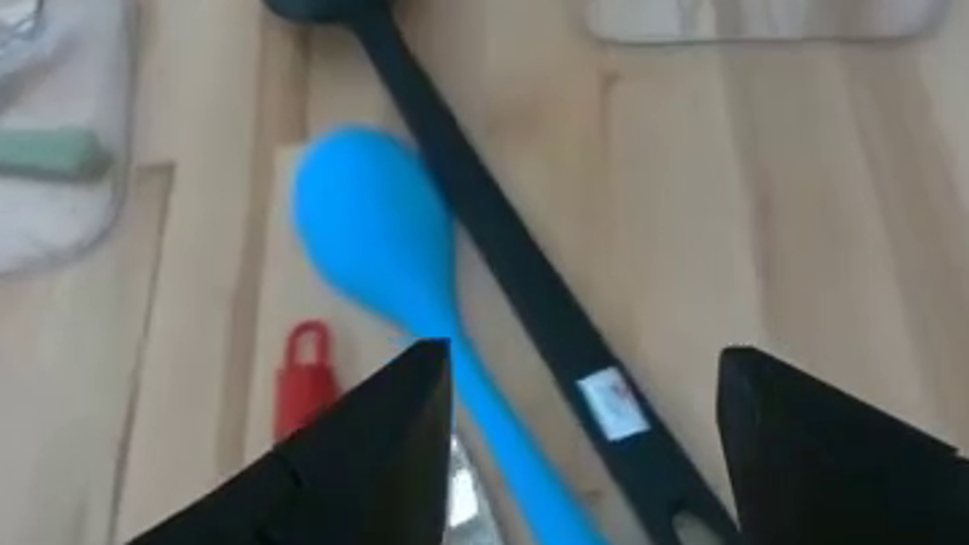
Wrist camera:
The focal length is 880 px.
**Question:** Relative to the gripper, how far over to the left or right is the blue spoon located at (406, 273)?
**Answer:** 4.7 cm left

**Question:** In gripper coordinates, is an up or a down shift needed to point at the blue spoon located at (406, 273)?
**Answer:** down

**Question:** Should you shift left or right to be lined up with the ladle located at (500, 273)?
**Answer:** left

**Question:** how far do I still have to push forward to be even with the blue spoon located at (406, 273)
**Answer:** 19.0 cm

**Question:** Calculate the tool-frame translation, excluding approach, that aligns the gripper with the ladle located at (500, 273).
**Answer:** 1.3 cm left; 6.4 cm down

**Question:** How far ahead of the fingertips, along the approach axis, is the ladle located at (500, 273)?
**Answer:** 18.3 cm

